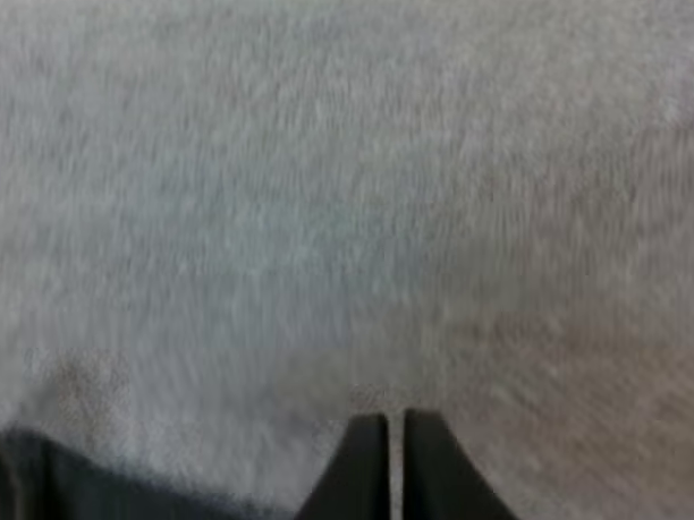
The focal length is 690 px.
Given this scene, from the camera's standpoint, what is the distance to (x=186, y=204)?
9.67 inches

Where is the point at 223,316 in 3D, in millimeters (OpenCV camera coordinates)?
(-41, 19, 231)

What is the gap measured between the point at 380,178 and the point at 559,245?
2.43 inches

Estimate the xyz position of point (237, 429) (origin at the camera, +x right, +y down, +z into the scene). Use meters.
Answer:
(-0.035, 0.054, 0.220)

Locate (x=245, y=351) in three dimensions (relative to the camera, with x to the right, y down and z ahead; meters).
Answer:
(-0.033, 0.030, 0.226)

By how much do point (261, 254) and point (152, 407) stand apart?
0.06m

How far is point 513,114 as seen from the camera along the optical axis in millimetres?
226

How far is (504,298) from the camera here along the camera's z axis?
0.693ft

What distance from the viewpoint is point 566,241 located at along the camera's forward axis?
21.1 cm

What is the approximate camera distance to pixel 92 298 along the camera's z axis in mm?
244

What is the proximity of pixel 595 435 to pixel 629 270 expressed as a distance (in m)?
0.05

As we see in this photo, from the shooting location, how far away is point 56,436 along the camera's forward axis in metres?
0.23

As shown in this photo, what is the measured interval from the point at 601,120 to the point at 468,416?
10.2 cm

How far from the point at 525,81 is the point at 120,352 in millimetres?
163

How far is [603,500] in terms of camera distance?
19.1 cm

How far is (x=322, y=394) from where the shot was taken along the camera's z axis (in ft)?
0.71

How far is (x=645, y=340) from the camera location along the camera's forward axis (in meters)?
0.20

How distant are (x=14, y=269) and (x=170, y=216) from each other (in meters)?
0.06
